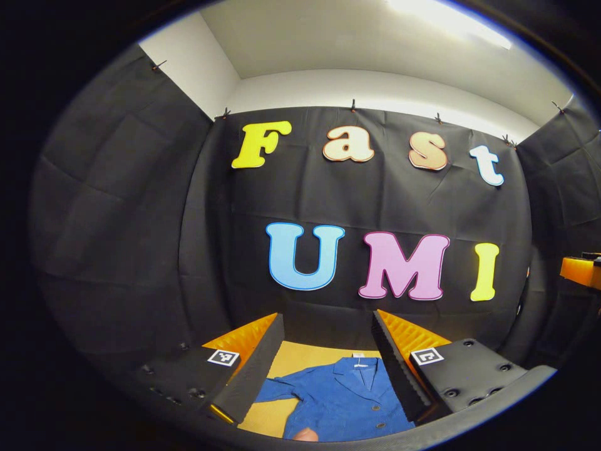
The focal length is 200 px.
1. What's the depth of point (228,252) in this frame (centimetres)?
94.3 centimetres
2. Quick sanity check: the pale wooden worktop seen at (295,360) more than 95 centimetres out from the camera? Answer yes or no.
no
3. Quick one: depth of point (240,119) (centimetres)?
109.5 centimetres
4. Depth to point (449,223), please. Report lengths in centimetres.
67.1 centimetres
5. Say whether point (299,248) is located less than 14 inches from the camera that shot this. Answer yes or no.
no
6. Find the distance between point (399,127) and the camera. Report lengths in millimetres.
861 millimetres
